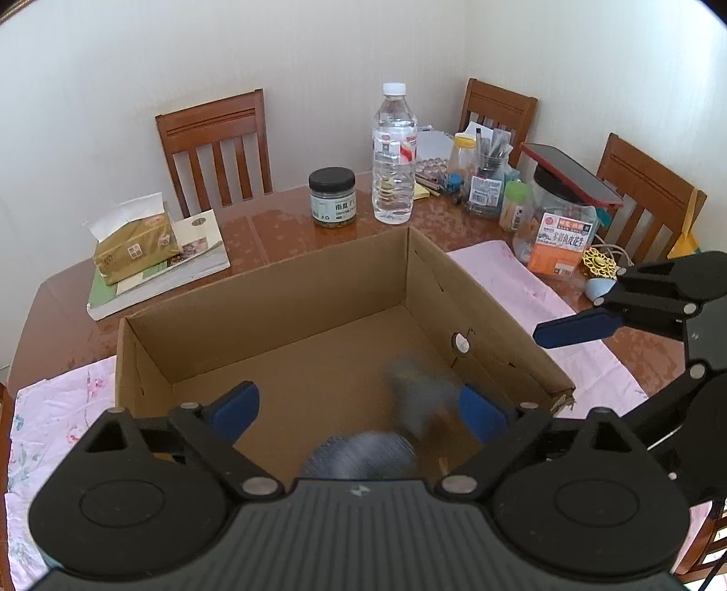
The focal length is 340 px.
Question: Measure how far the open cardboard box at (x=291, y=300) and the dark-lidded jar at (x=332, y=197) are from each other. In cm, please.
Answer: ~22.7cm

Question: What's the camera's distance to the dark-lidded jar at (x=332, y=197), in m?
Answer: ~0.478m

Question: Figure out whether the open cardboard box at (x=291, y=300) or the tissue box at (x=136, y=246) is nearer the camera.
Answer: the open cardboard box

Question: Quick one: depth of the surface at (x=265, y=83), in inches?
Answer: ~38.5in

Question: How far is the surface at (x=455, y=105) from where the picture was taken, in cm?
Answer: ~132.2cm

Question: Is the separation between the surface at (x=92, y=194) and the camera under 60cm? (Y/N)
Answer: N

